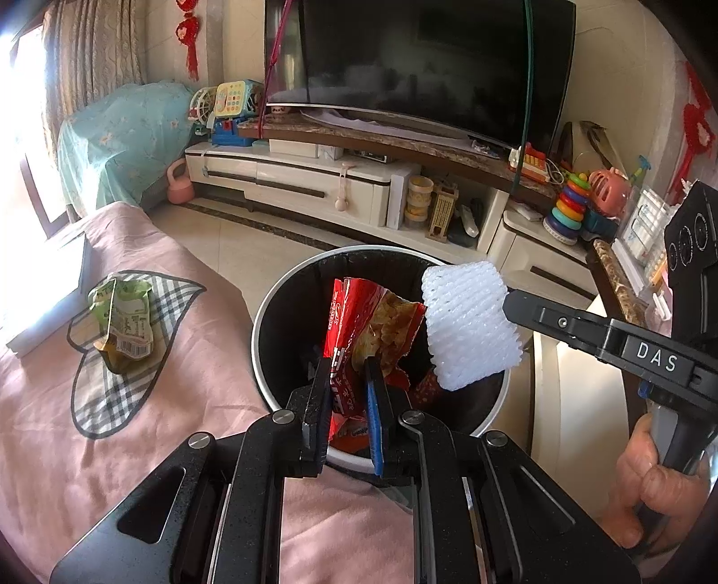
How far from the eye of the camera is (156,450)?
143mm

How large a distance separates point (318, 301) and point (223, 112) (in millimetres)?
1340

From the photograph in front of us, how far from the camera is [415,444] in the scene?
7.0 centimetres

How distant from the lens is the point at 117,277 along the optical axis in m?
0.233

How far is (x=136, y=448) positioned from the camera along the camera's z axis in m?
0.139

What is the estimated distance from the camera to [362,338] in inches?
4.47

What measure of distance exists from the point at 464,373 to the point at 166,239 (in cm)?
39.9

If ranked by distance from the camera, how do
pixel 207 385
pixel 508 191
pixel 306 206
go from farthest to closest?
1. pixel 306 206
2. pixel 508 191
3. pixel 207 385

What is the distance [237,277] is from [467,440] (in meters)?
1.020

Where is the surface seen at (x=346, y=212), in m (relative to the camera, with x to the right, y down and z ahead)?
(0.003, -0.316, 1.031)

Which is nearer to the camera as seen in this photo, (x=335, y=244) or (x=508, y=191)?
(x=508, y=191)

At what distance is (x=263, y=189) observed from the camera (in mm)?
1134

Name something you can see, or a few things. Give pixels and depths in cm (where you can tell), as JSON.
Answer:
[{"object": "sleeve", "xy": [469, 324], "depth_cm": 14.5}, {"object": "pink cover", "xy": [90, 449]}, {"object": "green snack bag", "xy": [124, 324], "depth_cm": 18.8}, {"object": "book", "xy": [54, 297]}, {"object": "TV cabinet", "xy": [314, 180], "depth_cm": 99.5}, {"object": "red snack bag", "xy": [373, 319], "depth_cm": 12.0}]

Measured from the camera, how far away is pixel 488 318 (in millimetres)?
142

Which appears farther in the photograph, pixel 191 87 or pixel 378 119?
pixel 191 87

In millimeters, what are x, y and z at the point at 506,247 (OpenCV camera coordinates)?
(546, -160, 814)

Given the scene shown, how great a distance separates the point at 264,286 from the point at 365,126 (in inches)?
26.71

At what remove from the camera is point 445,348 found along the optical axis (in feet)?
0.489
